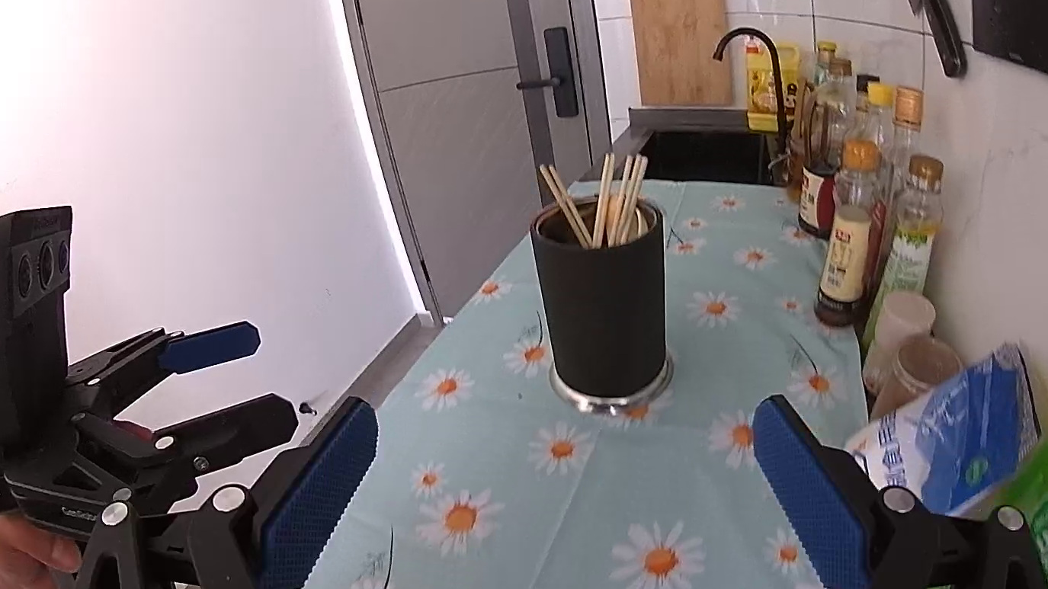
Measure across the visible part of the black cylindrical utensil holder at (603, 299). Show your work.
Physical span ~ 10.0 cm
Opposite edges: (545, 311), (664, 304)
Apparent span = sqrt((664 - 545)**2 + (311 - 304)**2) = 119 px
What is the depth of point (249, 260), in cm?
127.5
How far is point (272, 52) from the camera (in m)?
1.213
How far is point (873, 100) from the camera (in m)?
0.399
